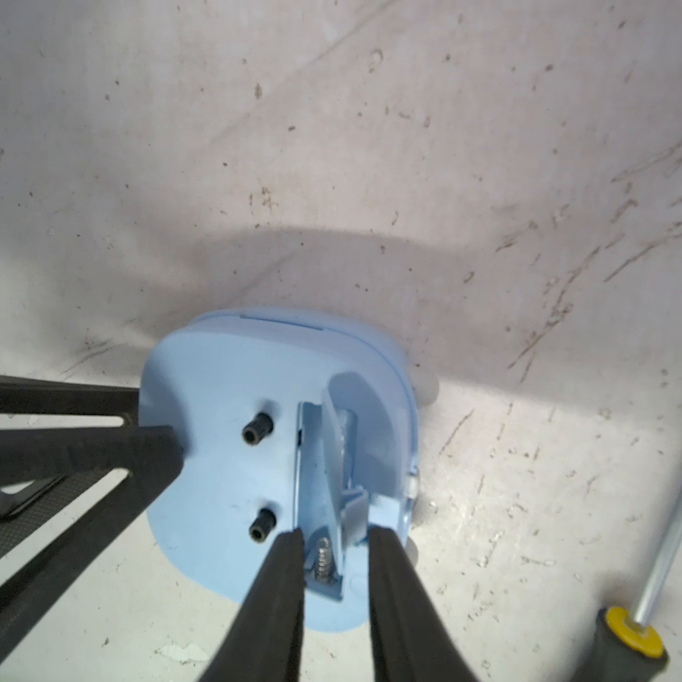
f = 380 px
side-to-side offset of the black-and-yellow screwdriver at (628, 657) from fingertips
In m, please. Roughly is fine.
Right: 0.09 m.
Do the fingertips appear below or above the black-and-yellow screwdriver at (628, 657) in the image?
Above.
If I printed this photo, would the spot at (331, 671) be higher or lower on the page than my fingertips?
Lower.
